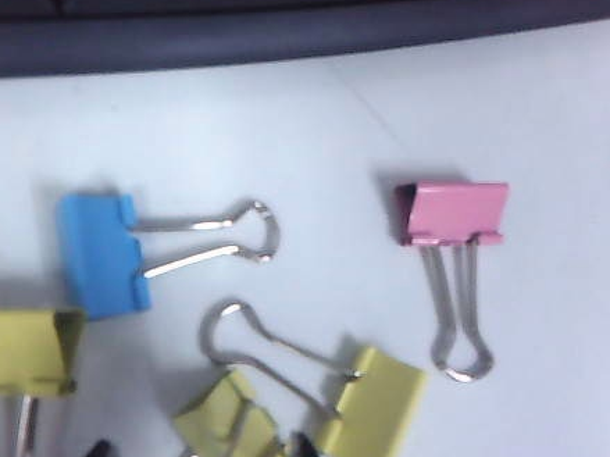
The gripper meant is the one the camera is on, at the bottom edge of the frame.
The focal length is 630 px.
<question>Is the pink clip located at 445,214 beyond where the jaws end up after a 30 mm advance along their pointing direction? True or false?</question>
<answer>True.</answer>
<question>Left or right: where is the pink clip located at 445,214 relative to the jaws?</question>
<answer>Right.</answer>
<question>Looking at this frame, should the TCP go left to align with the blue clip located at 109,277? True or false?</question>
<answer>True.</answer>
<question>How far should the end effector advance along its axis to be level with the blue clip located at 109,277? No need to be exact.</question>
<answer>0.04 m.</answer>
